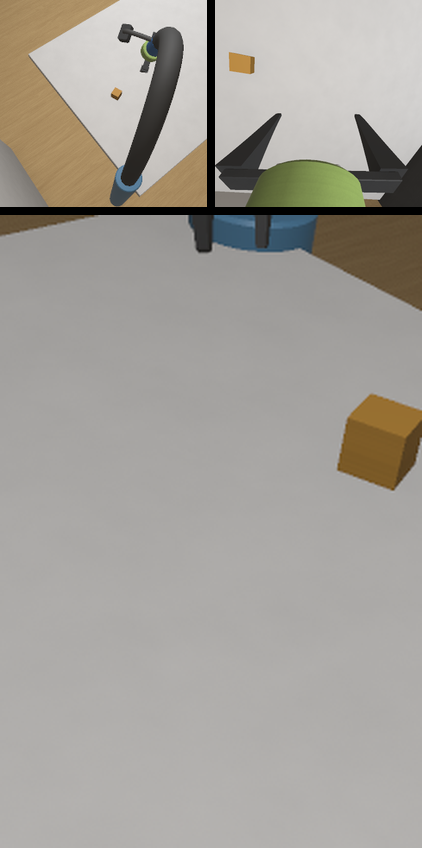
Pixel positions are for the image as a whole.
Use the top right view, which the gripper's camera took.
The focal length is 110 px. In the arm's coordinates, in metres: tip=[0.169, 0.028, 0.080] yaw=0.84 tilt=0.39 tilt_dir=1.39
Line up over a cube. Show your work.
Cube: at (241, 63)
Spot straight below the gripper: (302, 90)
Gap right in the image ≈ -0.105 m
Gap up in the image ≈ 0.063 m
Image right, in the arm's axes = (cos(yaw), sin(yaw)) = (cos(0.84), sin(0.84)) = (0.667, 0.745)
Image up, in the arm's axes = (-sin(yaw), cos(yaw)) = (-0.745, 0.667)
Move = gap right * image right + gap up * image up = -0.105 * (0.667, 0.745) + 0.063 * (-0.745, 0.667) = (-0.117, -0.036) m
Target = tip + move = (0.169, 0.028) + (-0.117, -0.036) = (0.052, -0.008) m
Length of the move = sqrt((-0.117)^2 + (-0.036)^2) = 0.122 m
Lined up already (within 0.02 m)? 0.122 >= 0.02, so no
